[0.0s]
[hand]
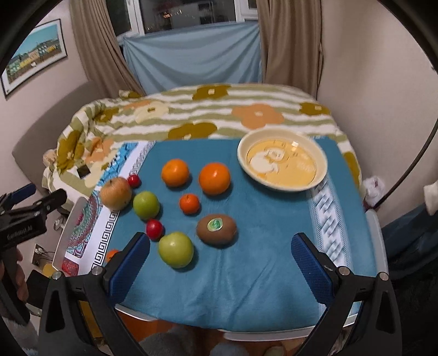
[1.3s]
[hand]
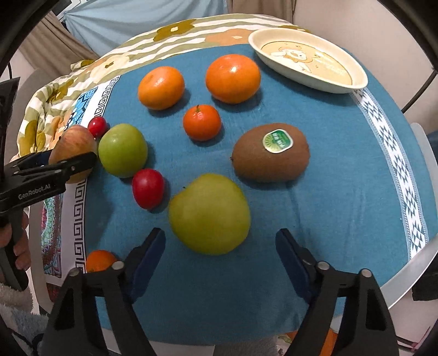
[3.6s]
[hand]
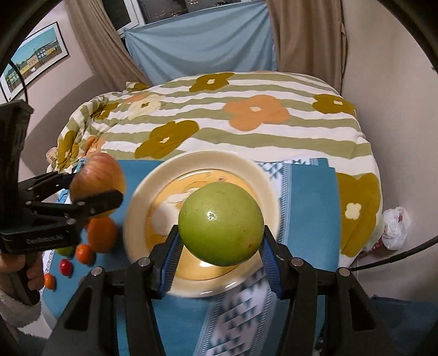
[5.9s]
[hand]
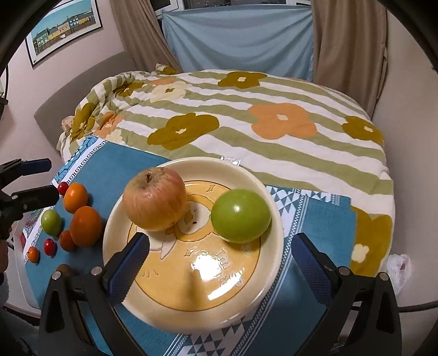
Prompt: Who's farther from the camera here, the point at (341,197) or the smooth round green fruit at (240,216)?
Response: point at (341,197)

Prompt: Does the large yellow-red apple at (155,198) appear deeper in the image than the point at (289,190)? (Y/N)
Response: N.

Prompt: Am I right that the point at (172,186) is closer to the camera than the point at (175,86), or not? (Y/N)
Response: Y.

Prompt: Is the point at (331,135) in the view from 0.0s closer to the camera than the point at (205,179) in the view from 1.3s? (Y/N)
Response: N.

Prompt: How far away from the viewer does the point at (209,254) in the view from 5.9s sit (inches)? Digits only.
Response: 6.6

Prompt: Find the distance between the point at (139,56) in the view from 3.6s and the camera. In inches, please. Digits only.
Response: 43.8

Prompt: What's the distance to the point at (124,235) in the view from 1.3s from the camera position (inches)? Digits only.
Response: 5.6

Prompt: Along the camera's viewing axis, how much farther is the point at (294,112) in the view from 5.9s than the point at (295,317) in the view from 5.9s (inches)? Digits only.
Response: 19.7

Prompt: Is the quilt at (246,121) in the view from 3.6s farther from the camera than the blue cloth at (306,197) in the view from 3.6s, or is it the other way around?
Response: quilt

